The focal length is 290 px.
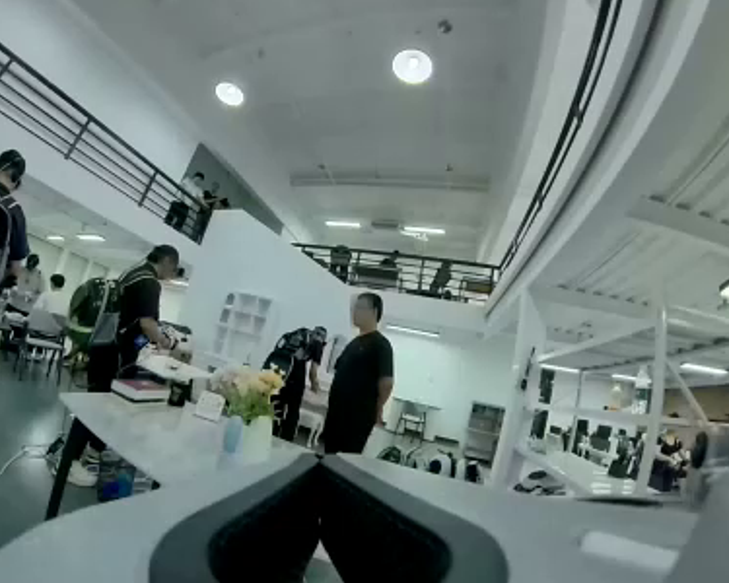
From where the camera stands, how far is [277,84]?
495.9cm

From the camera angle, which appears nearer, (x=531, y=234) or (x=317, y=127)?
(x=531, y=234)

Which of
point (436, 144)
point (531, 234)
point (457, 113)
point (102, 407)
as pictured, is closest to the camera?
point (102, 407)

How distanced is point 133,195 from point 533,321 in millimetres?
6262

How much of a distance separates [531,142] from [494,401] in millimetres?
4981

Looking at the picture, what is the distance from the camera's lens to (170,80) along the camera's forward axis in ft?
13.478

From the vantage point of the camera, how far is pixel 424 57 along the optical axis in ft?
10.643

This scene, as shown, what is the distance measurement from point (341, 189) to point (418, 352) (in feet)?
16.274

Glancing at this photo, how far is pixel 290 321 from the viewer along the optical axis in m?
4.418

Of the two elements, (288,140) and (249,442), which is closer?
(249,442)

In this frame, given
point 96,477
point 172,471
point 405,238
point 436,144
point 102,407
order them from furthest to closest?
point 405,238
point 436,144
point 96,477
point 102,407
point 172,471

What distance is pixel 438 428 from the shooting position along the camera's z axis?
5874mm

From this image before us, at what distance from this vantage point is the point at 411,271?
6627mm

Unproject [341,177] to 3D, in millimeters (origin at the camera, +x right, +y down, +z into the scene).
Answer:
(-584, -3092, 7699)

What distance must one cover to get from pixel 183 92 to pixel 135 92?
40.58 inches

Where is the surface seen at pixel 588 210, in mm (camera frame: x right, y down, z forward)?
(1503, -546, 1742)

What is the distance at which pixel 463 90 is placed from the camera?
4.573 m

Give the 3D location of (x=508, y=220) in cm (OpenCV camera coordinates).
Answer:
(314.8, -155.2, 616.0)

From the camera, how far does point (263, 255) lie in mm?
4937

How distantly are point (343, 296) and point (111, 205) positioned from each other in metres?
4.031

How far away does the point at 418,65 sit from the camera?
3.346 metres

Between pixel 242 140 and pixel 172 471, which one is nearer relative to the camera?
pixel 172 471

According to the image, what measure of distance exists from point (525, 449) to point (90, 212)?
631.4cm
